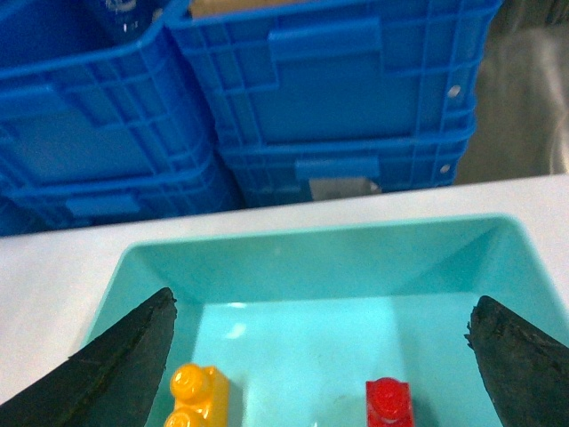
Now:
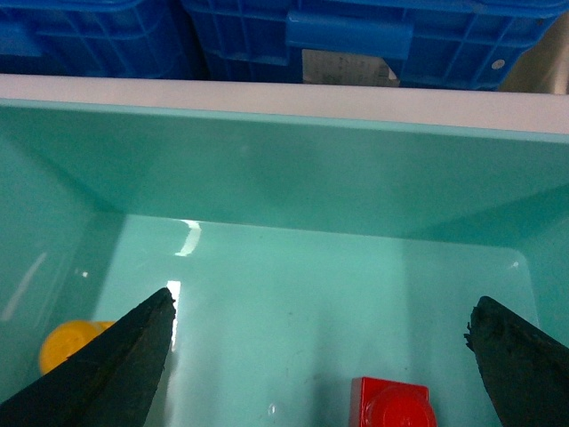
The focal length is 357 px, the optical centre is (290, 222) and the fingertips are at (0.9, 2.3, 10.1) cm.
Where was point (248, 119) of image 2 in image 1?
[278, 235]
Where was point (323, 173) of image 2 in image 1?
[328, 260]
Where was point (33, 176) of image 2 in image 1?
[155, 284]
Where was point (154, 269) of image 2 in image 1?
[225, 338]
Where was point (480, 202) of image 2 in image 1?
[430, 260]
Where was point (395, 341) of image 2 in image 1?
[393, 366]
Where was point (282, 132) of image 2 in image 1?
[298, 240]
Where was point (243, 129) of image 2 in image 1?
[272, 240]
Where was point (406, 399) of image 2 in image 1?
[390, 385]
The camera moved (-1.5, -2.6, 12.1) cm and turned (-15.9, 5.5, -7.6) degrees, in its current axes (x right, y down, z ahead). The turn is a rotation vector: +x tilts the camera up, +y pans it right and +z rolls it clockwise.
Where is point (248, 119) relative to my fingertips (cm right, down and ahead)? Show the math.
Match in image 1: (278, 235)
Lens distortion: small
With the camera's turn undone = (278, 235) rotated by (15.9, -5.5, 7.6) degrees = (248, 130)
Parallax in y = 130 - 119 = 11 px
Pixels from centre = 130 - 222 = -92 px
Depth = (focal length * move down - pixels from centre * move ahead) / parallax = (357 * (-2.6) - (-92) * 12.1) / 11 = (-928.2 - (-1113.2)) / 11 = 185 / 11 = 16.8 cm
Right of the camera = (x - centre x) * depth / focal length = (248 - 290) * 16.8 / 357 = -2.0 cm
Down from the camera = (y - centre y) * depth / focal length = (119 - 222) * 16.8 / 357 = -4.8 cm
From the fingertips = (right, down, depth) - fingertips = (-2.0, -4.8, 16.8) - (0.9, 2.3, 10.1) = (-2.9, -7.1, 6.7) cm
Is that point where the fingertips would close? no
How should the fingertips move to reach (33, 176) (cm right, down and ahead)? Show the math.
Match in image 1: (155, 284)
Lens distortion: small
With the camera's turn undone = (155, 284) rotated by (15.9, -5.5, 7.6) degrees = (114, 163)
Parallax in x = 114 - 33 = 81 px
Pixels from centre = 114 - 290 = -176 px
Depth = (focal length * move right - pixels from centre * move ahead) / parallax = (357 * (-1.5) - (-176) * 12.1) / 81 = (-535.5 - (-2129.6)) / 81 = 1594.1 / 81 = 19.7 cm
Right of the camera = (x - centre x) * depth / focal length = (33 - 290) * 19.7 / 357 = -14.2 cm
Down from the camera = (y - centre y) * depth / focal length = (176 - 222) * 19.7 / 357 = -2.5 cm
From the fingertips = (right, down, depth) - fingertips = (-14.2, -2.5, 19.7) - (0.9, 2.3, 10.1) = (-15.1, -4.8, 9.6) cm
Is that point where the fingertips would close? no
